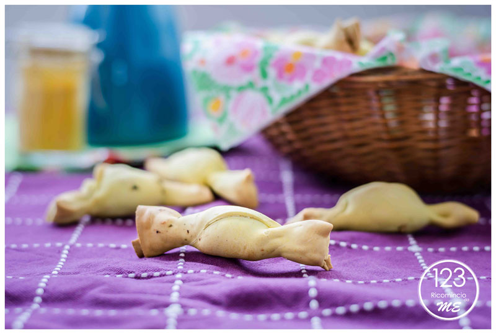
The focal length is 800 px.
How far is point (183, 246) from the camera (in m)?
0.503
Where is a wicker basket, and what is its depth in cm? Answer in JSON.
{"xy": [394, 130], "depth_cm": 59.1}
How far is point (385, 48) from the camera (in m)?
0.568
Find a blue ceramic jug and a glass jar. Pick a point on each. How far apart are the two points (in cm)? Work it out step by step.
Blue ceramic jug: at (136, 76), depth ≈ 74.3 cm
Glass jar: at (53, 92), depth ≈ 70.5 cm
Gap in the image plane ≈ 7.0 cm
Depth gap = 74.3 − 70.5 = 3.8 cm
Total distance = √(gap in the image plane² + depth gap²) = √(7.0² + 3.8²) = 8.0 cm
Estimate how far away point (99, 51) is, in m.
0.739
